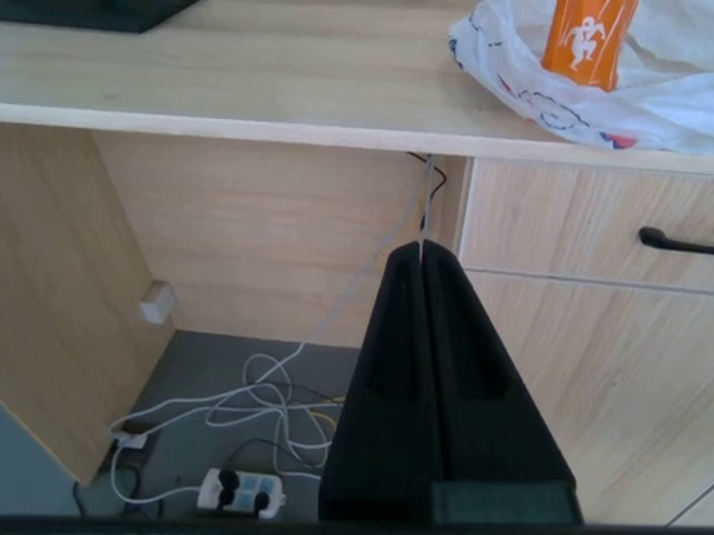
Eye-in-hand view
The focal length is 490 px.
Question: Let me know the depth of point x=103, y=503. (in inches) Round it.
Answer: 46in.

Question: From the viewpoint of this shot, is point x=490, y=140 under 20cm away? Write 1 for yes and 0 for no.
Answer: 0

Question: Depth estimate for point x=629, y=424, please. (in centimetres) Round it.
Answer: 65cm.

